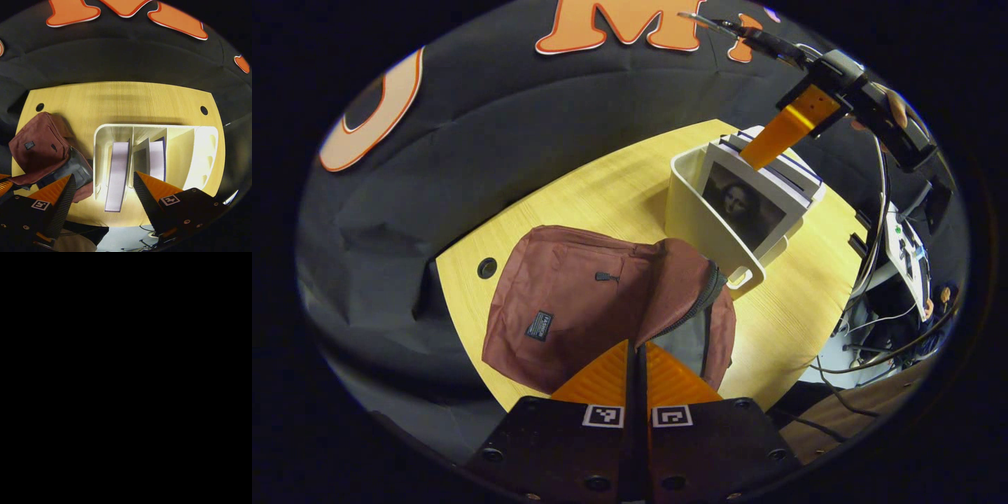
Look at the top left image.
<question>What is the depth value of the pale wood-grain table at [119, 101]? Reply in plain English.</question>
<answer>Roughly 473 millimetres.</answer>
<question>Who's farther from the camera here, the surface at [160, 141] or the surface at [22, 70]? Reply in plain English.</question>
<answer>The surface at [22, 70] is the farther one.</answer>
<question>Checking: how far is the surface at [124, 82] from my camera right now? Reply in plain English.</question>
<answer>The surface at [124, 82] sits about 510 millimetres away.</answer>
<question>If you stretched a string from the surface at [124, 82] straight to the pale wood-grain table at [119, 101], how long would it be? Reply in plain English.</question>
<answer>Best guess: 131 millimetres.</answer>
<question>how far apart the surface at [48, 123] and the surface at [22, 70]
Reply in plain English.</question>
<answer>Looks like 295 millimetres.</answer>
